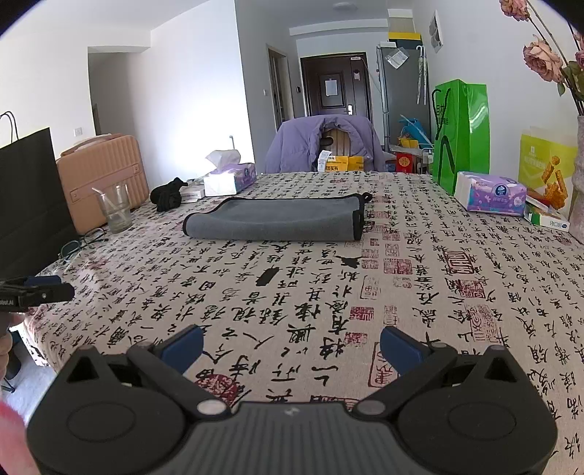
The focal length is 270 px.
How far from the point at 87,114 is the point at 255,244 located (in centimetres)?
316.0

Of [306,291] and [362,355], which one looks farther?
[306,291]

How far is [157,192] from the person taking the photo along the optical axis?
0.722 m

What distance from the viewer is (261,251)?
0.386 m

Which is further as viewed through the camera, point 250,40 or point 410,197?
point 250,40

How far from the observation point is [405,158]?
1.839 meters

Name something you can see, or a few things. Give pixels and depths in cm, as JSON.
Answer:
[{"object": "purple jacket", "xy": [292, 149], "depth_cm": 119.7}, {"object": "table", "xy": [420, 292], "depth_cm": 26.2}, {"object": "chair", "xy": [337, 146], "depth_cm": 116.0}]

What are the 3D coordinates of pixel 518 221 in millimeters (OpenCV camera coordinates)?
(439, -82, 389)

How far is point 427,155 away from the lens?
176.7 centimetres

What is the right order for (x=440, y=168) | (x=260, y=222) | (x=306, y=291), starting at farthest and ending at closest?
(x=440, y=168) > (x=260, y=222) > (x=306, y=291)

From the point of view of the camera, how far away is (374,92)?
13.017 ft

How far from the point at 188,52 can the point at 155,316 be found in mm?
3532

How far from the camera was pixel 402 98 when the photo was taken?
2526mm

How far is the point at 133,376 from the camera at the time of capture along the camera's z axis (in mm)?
72

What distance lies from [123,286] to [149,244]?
0.491ft

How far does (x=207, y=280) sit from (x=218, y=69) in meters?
3.169

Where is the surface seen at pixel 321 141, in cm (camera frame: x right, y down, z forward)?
(13.1, -56.6, 116.7)

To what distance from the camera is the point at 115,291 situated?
333 millimetres
